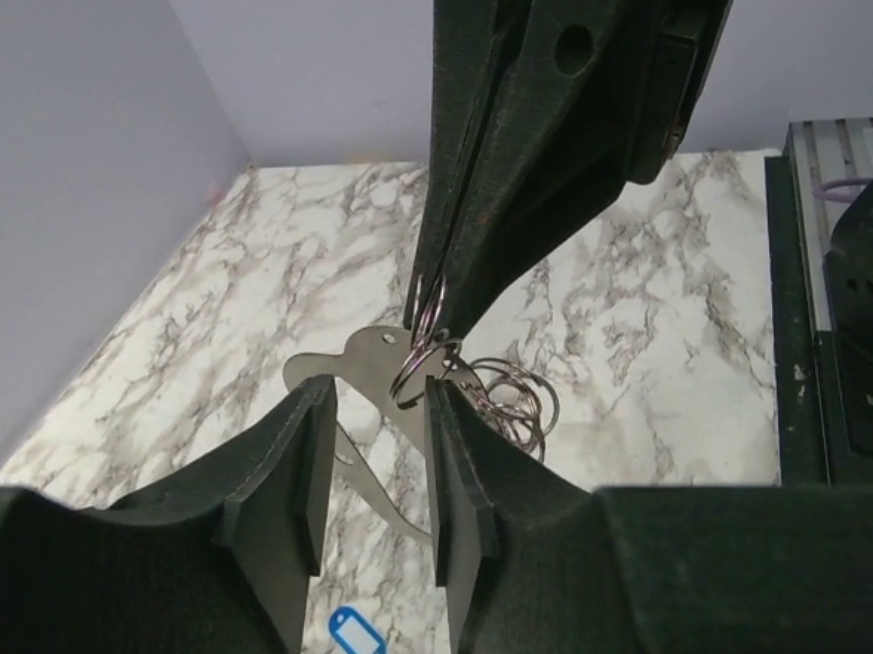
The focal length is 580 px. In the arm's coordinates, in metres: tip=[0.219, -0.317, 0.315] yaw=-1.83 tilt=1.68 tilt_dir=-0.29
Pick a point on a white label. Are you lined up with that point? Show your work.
White label: at (356, 636)
Where the gripper would land if lowered vertically: below the picture
Gap right in the picture ~ -0.112 m
Gap up in the picture ~ 0.042 m
Picture right, in the arm's axes = (cos(yaw), sin(yaw)) = (cos(-1.83), sin(-1.83)) = (-0.256, -0.967)
Picture up, in the arm's axes = (-sin(yaw), cos(yaw)) = (0.967, -0.256)
Move = gap right * picture right + gap up * picture up = -0.112 * (-0.256, -0.967) + 0.042 * (0.967, -0.256) = (0.069, 0.098) m
Target = tip + move = (0.219, -0.317) + (0.069, 0.098) = (0.288, -0.219) m
Length of the move = sqrt(0.069**2 + 0.098**2) = 0.120 m
Lined up (within 0.02 m)? 0.120 >= 0.02, so no
